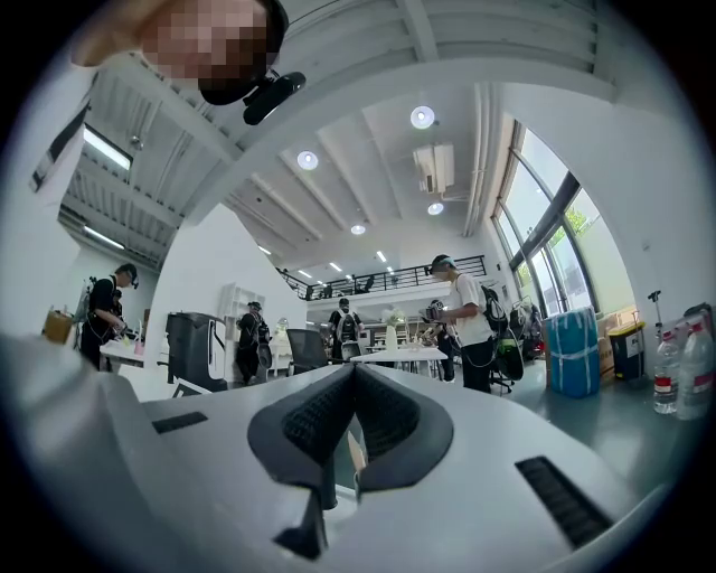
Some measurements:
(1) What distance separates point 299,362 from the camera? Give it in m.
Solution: 1.47m
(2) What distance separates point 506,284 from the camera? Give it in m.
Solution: 4.09m
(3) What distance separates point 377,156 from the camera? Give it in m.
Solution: 4.53m
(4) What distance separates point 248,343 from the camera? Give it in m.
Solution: 2.64m
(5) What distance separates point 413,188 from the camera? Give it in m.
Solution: 5.53m
